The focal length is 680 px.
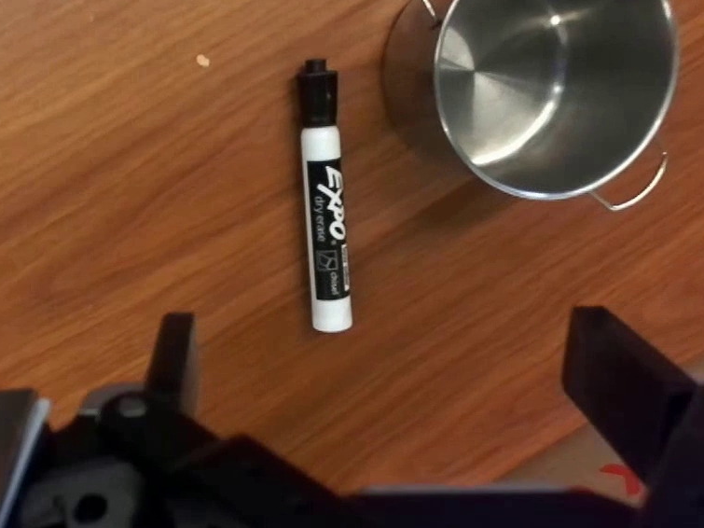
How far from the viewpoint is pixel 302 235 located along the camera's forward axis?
315 millimetres

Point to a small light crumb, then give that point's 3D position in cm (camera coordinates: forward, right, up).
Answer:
[202, 61], at (28.2, -6.3, 8.6)

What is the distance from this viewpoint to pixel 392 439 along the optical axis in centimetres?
35.5

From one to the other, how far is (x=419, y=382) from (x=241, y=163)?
0.467 feet

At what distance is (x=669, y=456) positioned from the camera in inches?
4.04

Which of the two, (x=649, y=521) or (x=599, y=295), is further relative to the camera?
(x=599, y=295)

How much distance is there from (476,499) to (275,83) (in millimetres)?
229

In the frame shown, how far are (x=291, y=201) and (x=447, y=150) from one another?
0.08 meters

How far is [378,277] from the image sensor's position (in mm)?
330

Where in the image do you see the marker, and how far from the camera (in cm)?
(326, 207), 29.7 cm

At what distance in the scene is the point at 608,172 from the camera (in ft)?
0.89

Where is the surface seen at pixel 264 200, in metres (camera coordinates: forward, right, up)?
(0.305, -0.040, 0.029)

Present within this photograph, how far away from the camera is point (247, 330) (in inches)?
12.56

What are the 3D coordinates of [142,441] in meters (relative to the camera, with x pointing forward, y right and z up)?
(0.103, -0.032, -0.028)

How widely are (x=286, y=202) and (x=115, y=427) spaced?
0.689 ft

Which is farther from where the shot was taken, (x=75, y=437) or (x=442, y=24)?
(x=442, y=24)

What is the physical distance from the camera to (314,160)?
0.29 meters

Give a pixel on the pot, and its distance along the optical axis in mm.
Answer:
[535, 105], 322 mm

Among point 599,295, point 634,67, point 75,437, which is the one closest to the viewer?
point 75,437

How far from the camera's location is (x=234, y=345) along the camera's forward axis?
0.32m
